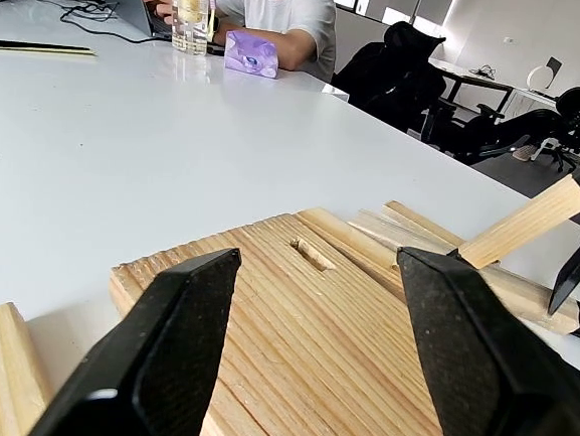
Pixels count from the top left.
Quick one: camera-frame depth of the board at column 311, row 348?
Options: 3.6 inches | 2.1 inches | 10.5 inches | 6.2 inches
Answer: 6.2 inches
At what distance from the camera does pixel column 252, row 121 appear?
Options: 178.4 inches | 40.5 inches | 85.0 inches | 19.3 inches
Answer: 19.3 inches
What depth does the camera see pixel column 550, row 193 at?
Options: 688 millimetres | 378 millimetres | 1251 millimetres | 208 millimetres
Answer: 208 millimetres
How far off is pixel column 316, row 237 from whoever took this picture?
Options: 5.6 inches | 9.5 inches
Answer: 9.5 inches
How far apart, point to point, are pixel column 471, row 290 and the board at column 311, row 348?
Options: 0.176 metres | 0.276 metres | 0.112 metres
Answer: 0.112 metres
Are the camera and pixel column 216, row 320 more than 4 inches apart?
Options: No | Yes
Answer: No
